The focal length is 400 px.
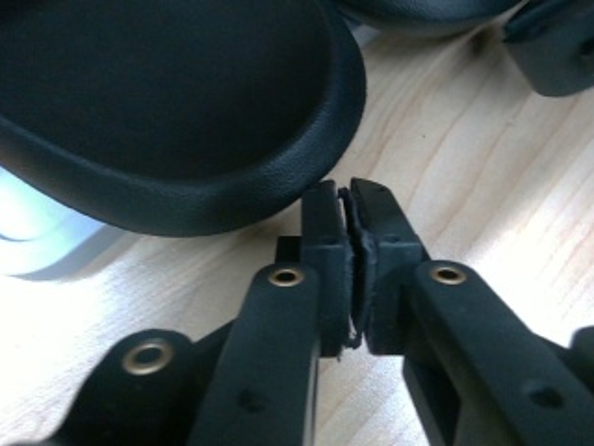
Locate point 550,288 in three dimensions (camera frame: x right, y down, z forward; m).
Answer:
(0.082, 0.021, 0.126)

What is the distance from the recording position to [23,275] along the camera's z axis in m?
0.121

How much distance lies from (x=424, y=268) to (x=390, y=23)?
0.081 metres

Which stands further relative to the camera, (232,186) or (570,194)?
(570,194)

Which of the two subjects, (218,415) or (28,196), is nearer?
(218,415)

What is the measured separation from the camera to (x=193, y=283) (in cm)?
12.6

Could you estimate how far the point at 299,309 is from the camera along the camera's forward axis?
0.204 ft

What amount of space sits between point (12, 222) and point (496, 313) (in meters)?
0.132

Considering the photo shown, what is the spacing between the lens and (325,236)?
0.250 feet

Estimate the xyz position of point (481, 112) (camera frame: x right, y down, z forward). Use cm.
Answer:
(6.7, -4.0, 14.3)

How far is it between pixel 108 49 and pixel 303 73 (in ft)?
0.171

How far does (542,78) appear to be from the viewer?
0.112m

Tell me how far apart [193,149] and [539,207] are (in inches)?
4.49

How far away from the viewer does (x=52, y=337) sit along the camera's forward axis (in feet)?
0.397

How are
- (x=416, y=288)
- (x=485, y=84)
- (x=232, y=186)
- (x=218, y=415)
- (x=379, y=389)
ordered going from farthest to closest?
(x=485, y=84) > (x=379, y=389) > (x=232, y=186) > (x=416, y=288) > (x=218, y=415)

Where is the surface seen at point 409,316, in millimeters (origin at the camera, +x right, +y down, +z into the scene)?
(21, 17, 74)

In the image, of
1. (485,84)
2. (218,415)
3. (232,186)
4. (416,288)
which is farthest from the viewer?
(485,84)

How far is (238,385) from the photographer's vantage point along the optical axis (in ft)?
0.163

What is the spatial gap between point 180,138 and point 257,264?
0.154ft

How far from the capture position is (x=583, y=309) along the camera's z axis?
0.409 ft

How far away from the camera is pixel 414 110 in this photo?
0.468 ft

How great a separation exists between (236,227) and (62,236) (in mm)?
60

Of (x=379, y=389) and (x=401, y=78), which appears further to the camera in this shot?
(x=401, y=78)
